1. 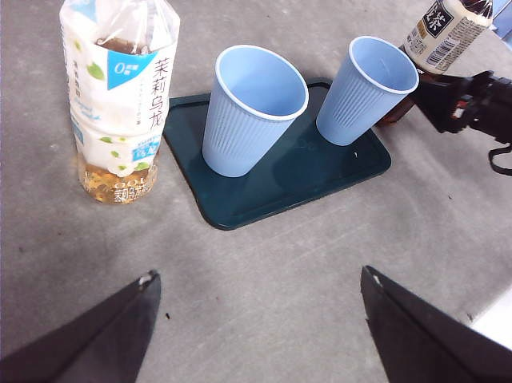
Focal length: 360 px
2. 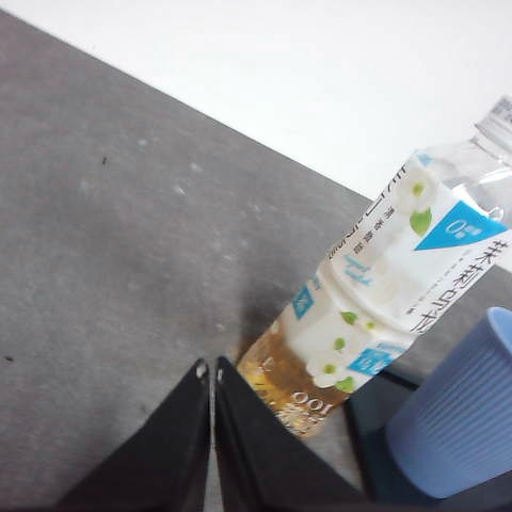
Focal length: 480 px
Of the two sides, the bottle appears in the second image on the right.
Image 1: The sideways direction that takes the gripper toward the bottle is left.
